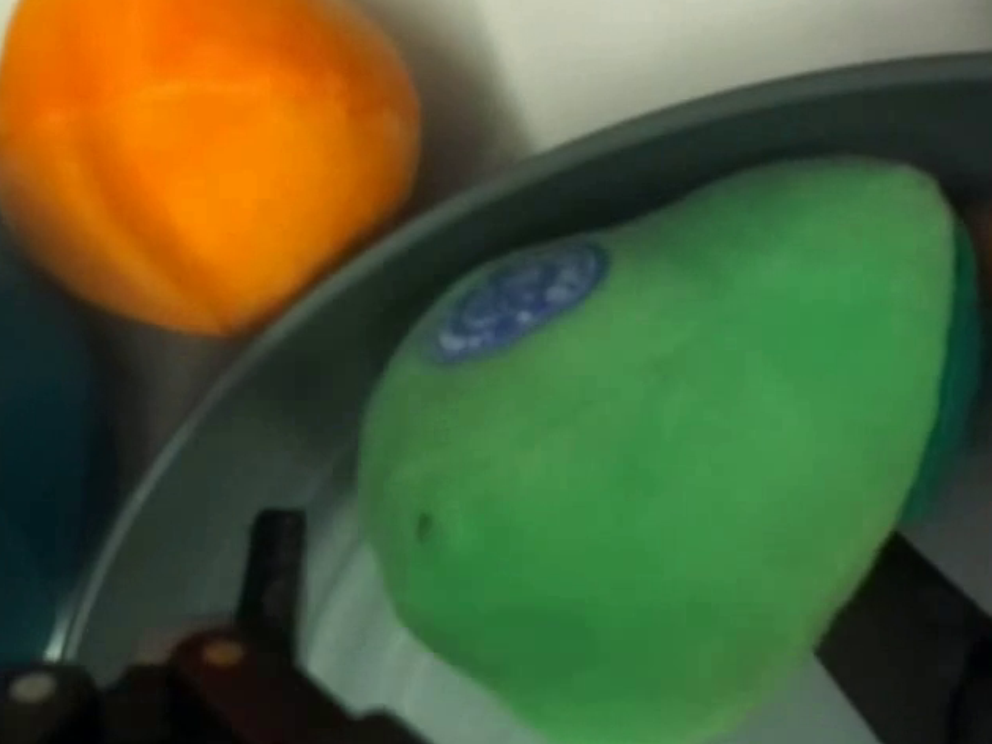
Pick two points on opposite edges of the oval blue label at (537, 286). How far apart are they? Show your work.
Actual size ≈ 2.2 cm
Endpoints: (433, 349), (601, 248)
Size in the image = √((601 − 433)² + (349 − 248)²) = 196 px
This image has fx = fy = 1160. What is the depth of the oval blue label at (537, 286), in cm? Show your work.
Distance from the camera = focal length × actual size ÷ size in the image = 1160 × 2.2 ÷ 196 = 13.0 cm
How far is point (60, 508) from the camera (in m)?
0.164
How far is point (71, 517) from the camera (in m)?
0.169
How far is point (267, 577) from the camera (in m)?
0.140
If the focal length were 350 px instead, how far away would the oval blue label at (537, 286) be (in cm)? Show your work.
Distance from the camera = focal length × actual size ÷ size in the image = 350 × 2.2 ÷ 196 = 3.9 cm
